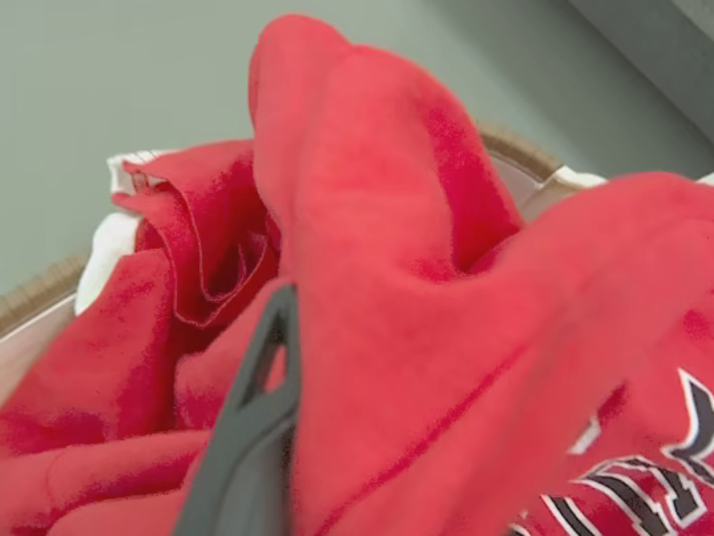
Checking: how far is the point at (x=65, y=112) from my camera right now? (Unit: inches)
17 inches
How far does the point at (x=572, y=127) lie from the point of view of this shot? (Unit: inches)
19 inches
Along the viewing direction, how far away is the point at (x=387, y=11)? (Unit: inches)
20 inches
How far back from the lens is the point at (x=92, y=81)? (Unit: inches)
17 inches
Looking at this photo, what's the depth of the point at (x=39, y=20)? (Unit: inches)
18 inches
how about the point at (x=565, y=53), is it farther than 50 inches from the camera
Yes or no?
No
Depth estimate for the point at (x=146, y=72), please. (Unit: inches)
18 inches
